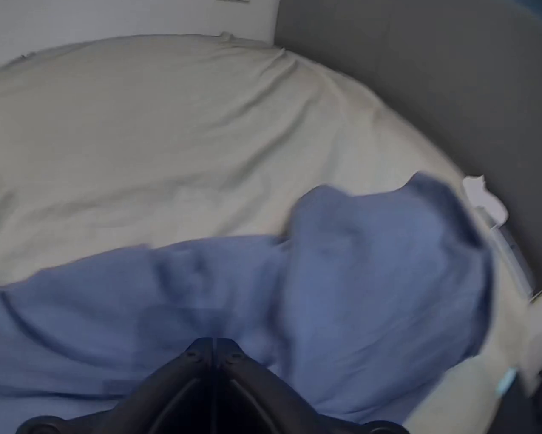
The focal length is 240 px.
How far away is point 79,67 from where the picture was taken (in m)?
0.41

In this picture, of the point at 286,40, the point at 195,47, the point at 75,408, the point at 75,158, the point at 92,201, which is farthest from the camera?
the point at 286,40

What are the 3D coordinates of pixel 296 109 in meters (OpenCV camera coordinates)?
(0.049, -0.177, 0.382)

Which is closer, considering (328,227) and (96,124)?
(328,227)

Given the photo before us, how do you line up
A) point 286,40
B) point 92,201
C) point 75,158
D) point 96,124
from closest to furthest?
point 92,201
point 75,158
point 96,124
point 286,40

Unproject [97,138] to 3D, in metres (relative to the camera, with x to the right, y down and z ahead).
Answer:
(-0.187, -0.093, 0.211)

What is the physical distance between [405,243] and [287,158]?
0.15 meters

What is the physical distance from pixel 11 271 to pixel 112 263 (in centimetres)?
8.3

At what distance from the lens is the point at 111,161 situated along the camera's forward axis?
0.19 metres

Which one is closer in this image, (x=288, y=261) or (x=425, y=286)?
(x=288, y=261)

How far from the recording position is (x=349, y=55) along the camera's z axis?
73.1 centimetres

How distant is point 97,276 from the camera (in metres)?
0.12

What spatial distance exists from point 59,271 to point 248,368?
0.438 feet

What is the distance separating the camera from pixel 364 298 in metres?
0.17

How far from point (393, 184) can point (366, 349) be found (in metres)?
0.22

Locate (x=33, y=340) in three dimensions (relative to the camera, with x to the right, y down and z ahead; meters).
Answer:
(-0.140, 0.075, 0.082)

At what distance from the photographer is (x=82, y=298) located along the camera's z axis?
0.11 metres

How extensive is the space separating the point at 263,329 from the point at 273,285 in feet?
0.10

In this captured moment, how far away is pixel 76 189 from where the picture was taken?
0.519ft

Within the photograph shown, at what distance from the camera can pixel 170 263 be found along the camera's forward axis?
138 millimetres

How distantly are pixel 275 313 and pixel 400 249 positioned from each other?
0.14 metres

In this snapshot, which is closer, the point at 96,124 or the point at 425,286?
the point at 425,286

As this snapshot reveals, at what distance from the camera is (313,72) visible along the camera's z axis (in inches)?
27.25
